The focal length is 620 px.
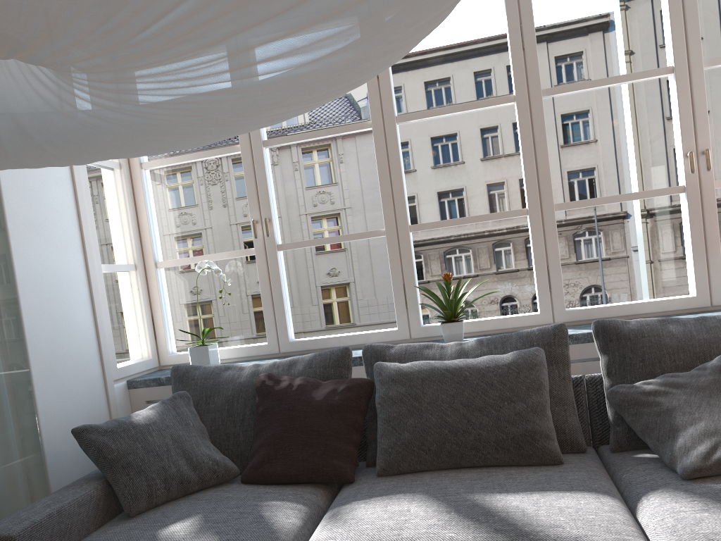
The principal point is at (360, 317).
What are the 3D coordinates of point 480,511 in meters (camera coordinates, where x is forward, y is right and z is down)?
(1.83, 0.35, 0.57)

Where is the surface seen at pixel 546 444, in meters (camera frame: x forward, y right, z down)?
(2.14, 0.64, 0.44)

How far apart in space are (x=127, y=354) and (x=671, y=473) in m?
62.8

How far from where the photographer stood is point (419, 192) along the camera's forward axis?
58.6 metres

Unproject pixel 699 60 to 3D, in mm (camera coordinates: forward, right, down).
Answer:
(2740, 1492, -1131)

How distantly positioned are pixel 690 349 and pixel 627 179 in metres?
54.1

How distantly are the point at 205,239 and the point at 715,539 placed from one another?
64195 mm

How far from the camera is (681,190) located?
2811 mm

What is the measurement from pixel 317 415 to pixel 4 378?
3.84 ft

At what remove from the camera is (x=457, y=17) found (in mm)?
25843

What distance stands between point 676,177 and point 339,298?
101ft

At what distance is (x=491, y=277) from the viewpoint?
56.8 m

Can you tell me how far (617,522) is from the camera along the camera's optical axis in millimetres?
1676

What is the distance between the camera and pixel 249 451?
2.50 m

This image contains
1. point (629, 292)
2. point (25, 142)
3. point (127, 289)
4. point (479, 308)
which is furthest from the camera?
point (479, 308)

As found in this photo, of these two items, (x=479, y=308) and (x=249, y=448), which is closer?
(x=249, y=448)

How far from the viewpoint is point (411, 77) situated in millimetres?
57061

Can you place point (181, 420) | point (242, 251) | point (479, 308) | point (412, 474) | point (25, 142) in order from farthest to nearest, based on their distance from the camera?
point (479, 308)
point (242, 251)
point (181, 420)
point (412, 474)
point (25, 142)

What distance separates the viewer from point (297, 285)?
61668 mm

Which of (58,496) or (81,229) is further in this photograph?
(81,229)

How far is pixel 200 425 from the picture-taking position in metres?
2.53

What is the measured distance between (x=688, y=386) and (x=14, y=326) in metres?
2.46
